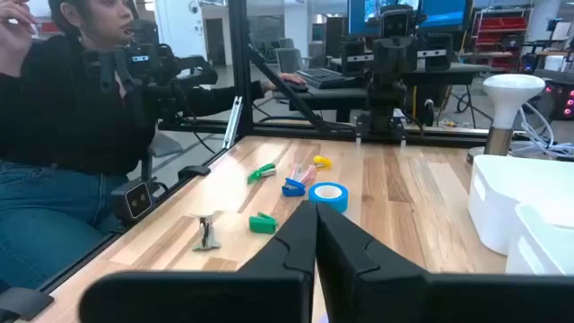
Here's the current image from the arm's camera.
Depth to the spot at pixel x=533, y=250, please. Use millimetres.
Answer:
274 mm
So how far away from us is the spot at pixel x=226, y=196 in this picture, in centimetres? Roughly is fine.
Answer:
50 cm
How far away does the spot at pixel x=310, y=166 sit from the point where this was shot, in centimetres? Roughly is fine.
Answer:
60 cm
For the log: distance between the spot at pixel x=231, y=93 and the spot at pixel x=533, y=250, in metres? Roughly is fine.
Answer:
0.74 m
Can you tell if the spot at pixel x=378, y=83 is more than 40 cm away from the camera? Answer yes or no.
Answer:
yes
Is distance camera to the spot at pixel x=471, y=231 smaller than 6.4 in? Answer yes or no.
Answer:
no
